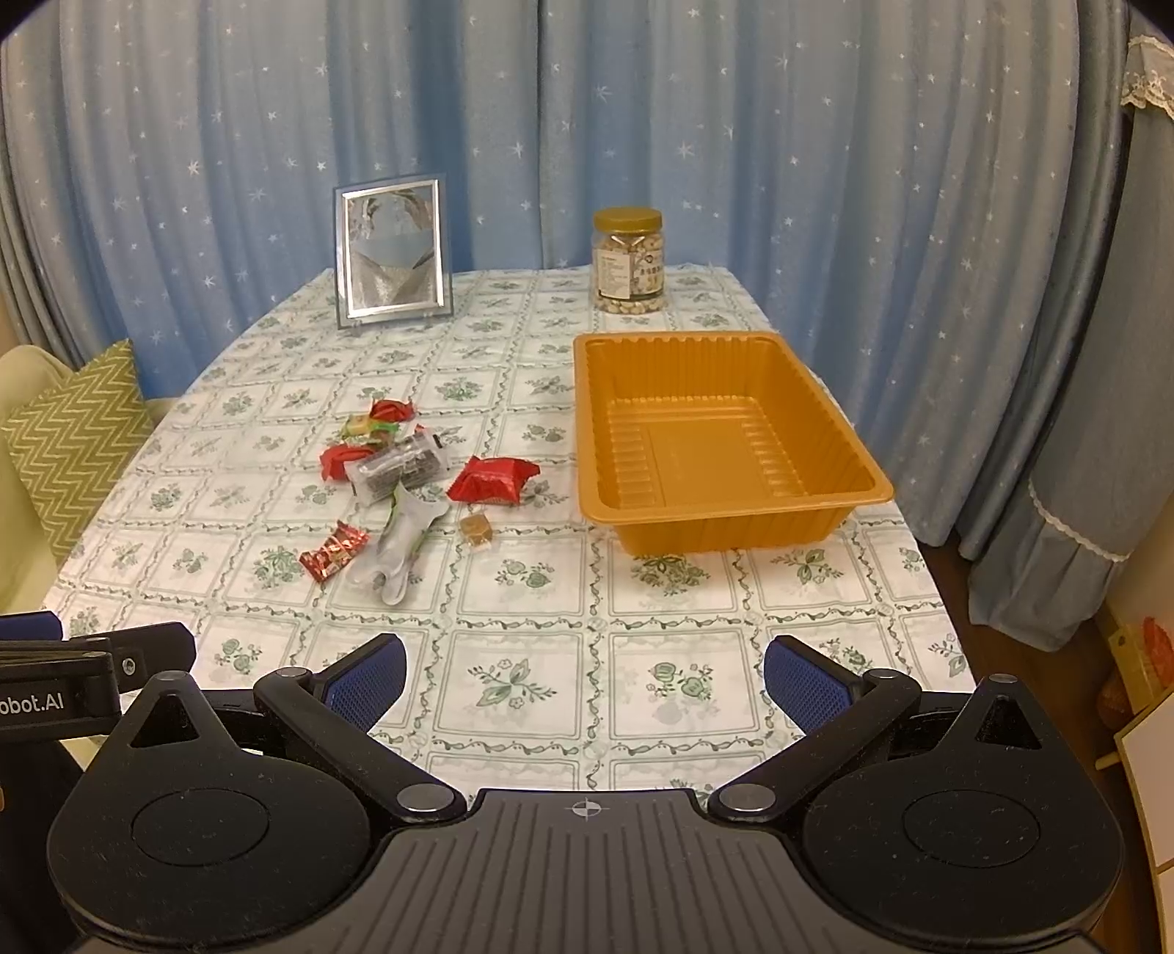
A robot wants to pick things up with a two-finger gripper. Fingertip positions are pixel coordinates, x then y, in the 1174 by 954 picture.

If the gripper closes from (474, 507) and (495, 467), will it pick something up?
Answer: Yes

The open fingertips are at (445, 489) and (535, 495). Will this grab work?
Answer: Yes

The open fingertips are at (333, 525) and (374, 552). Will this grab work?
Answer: Yes

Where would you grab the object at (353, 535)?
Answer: [[320, 535], [352, 573]]

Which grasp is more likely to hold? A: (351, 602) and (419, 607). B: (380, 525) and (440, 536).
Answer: B

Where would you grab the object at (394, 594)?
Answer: [[369, 552], [433, 554]]

